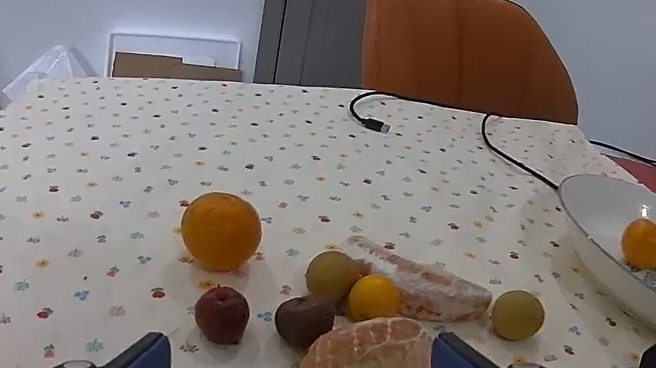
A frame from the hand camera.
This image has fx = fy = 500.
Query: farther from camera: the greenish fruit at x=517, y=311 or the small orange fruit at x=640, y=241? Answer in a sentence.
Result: Of the greenish fruit at x=517, y=311 and the small orange fruit at x=640, y=241, the one with the larger depth is the small orange fruit.
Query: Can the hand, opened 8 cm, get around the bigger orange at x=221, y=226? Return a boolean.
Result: true
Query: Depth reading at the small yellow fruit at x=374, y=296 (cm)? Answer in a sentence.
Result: Along the camera's viewing axis, the small yellow fruit at x=374, y=296 is 23.3 cm out.
